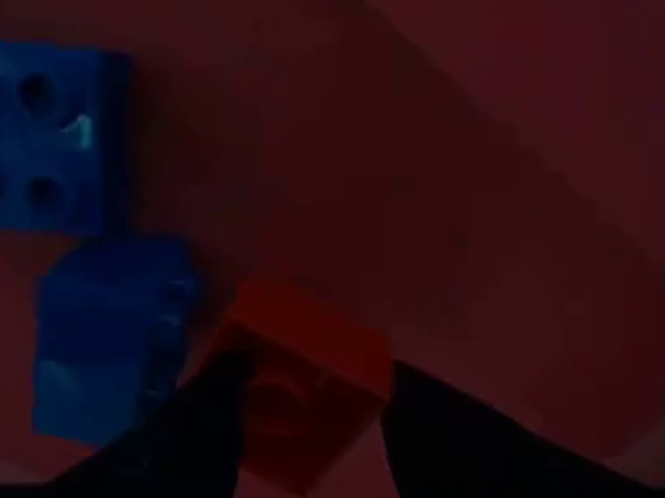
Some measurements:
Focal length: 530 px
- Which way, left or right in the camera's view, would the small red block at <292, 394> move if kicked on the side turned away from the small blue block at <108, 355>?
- left
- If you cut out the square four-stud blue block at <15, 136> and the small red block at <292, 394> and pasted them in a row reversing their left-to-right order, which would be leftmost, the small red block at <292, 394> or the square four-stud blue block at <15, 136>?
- the small red block
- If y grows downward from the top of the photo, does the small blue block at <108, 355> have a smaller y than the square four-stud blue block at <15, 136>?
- no
